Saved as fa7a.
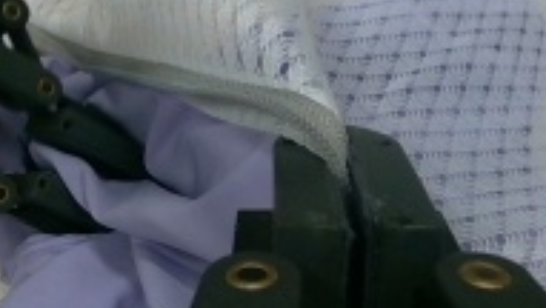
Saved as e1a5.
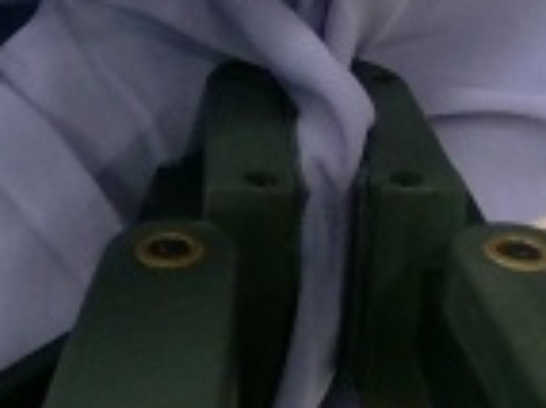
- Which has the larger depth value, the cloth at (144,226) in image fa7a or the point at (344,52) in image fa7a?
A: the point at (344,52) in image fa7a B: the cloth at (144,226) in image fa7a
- A: the point at (344,52) in image fa7a
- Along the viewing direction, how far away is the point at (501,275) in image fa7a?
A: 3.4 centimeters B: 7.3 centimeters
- B: 7.3 centimeters
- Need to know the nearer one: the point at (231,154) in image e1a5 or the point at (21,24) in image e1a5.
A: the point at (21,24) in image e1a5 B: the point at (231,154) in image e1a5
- B: the point at (231,154) in image e1a5
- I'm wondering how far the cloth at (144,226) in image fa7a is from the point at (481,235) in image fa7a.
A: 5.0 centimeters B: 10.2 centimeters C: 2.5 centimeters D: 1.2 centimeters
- B: 10.2 centimeters
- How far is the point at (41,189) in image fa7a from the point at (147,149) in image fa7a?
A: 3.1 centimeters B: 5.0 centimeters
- A: 3.1 centimeters
